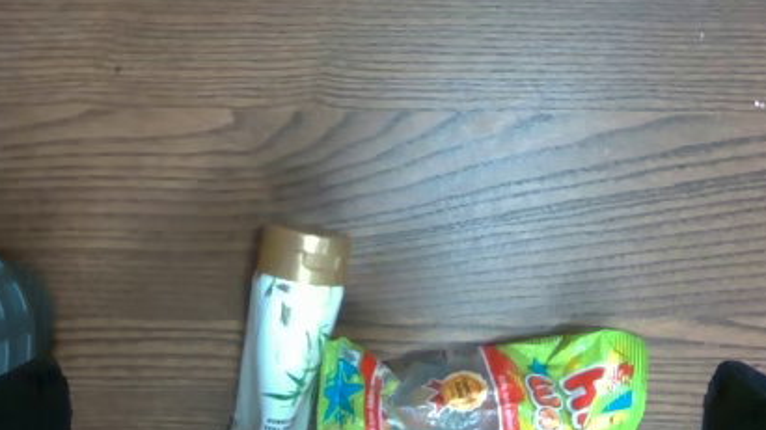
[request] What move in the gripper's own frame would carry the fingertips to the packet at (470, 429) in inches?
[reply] right 1.8 inches, then down 6.9 inches, then forward 5.8 inches
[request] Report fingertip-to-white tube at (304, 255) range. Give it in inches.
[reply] 8.3 inches
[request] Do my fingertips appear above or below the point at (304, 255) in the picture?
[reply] below
